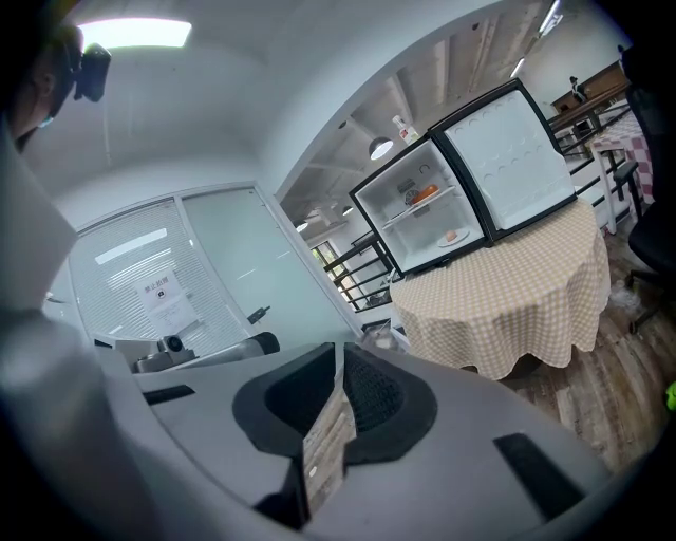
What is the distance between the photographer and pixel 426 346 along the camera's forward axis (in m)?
0.49

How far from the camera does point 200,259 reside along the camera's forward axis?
3.580 feet

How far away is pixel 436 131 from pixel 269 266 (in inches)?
64.96

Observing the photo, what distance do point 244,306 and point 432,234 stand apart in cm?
150.4

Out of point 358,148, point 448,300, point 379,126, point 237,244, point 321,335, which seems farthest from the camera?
point 358,148

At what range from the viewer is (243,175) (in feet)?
5.51

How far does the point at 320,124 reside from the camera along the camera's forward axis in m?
1.26

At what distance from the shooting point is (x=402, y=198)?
0.77m

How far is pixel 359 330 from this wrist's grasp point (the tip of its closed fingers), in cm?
204.9

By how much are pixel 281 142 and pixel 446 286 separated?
7.123 ft

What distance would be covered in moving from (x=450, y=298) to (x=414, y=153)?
1.786ft

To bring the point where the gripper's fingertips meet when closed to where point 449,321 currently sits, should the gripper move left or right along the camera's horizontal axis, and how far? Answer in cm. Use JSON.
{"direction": "right", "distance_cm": 31.4}

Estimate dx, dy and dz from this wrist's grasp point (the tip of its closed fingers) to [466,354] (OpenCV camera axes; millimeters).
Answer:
(429, 235, 308)

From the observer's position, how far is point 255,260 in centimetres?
148.7

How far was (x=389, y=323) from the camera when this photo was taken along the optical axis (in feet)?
5.80

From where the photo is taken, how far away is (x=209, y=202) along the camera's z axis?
1306 mm

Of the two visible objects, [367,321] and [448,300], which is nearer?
[448,300]

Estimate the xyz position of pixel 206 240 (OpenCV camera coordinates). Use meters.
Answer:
(-1.217, -0.256, 1.192)

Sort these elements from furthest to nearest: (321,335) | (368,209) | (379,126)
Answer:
(379,126) → (321,335) → (368,209)

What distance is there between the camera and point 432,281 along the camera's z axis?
23.74 inches

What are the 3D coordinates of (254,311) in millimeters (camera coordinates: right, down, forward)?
(-770, 381, 1299)

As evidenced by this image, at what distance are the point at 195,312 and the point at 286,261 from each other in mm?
1019

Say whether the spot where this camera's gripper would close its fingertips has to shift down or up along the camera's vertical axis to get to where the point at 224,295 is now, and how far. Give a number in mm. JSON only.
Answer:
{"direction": "down", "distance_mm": 171}

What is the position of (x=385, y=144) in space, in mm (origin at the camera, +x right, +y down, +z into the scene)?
(774, -2154, 2302)

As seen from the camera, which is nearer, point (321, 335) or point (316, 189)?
point (321, 335)

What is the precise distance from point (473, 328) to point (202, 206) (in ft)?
6.87

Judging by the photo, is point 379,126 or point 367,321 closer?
point 367,321
